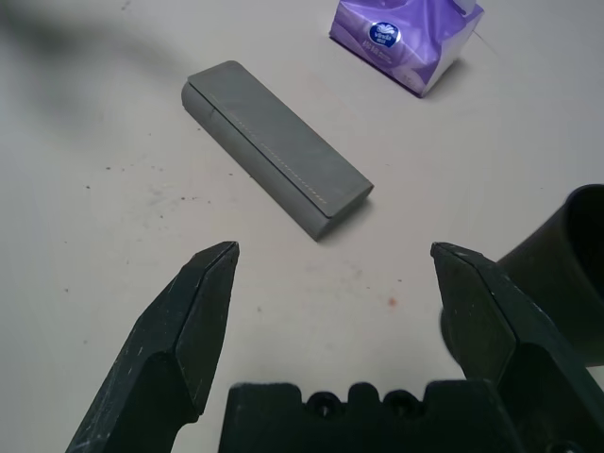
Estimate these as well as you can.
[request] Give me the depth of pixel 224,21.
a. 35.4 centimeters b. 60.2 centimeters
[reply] a. 35.4 centimeters
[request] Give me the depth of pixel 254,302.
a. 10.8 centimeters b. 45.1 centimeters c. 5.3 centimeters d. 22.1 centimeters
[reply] d. 22.1 centimeters
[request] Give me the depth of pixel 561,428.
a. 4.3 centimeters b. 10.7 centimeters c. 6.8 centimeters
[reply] c. 6.8 centimeters
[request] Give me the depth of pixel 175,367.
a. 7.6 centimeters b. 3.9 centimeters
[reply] a. 7.6 centimeters
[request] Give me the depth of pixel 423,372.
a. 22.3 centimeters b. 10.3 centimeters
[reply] a. 22.3 centimeters
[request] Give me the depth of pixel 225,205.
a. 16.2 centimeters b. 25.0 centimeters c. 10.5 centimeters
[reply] b. 25.0 centimeters
